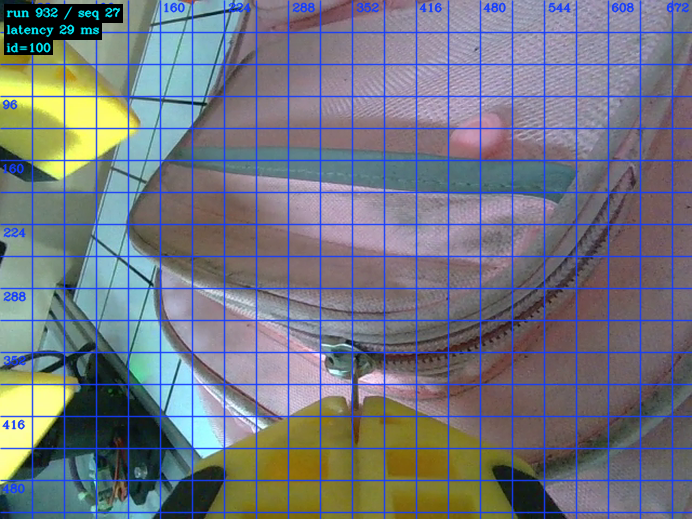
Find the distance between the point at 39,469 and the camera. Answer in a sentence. It's roughly 37.7 cm from the lens.
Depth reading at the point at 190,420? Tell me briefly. 37.7 cm or so.
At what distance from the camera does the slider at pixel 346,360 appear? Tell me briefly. 11.1 cm or so.
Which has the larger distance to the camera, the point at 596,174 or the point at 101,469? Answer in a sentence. That would be the point at 101,469.
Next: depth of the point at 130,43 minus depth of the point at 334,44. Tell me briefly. Roughly 43.2 cm farther from the camera.
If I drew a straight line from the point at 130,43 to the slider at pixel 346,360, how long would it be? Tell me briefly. Roughly 70.1 cm in a straight line.
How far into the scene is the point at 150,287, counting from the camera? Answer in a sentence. It's roughly 46.2 cm from the lens.
